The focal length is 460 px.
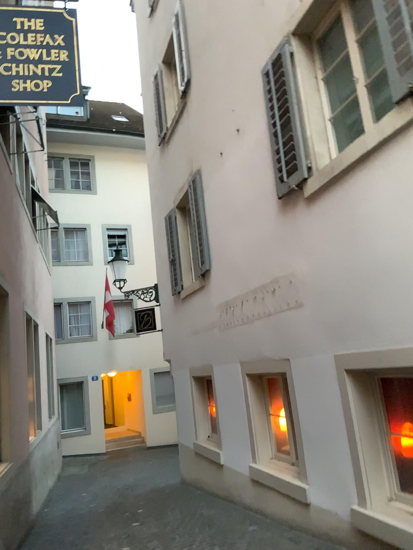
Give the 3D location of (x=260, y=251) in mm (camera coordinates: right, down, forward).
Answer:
(580, -188, 4867)

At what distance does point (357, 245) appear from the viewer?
3412 mm

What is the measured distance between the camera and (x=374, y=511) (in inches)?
134

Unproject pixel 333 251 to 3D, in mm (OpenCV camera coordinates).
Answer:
(1031, -143, 3703)

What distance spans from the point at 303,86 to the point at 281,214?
1.18 meters

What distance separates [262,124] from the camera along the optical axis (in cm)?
469

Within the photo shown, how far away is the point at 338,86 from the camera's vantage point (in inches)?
156

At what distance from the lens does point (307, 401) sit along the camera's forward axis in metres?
4.20

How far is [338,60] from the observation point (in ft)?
13.0

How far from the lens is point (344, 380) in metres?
3.62

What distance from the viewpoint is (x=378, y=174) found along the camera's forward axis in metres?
3.16

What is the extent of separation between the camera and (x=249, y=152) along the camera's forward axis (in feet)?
16.4

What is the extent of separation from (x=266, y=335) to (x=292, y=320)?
0.55m

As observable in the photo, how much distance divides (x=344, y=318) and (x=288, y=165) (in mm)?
1506

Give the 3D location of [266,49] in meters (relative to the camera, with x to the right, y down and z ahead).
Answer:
(0.61, -2.19, 4.58)

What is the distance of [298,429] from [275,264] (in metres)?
1.62

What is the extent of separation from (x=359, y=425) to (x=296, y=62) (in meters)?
3.17
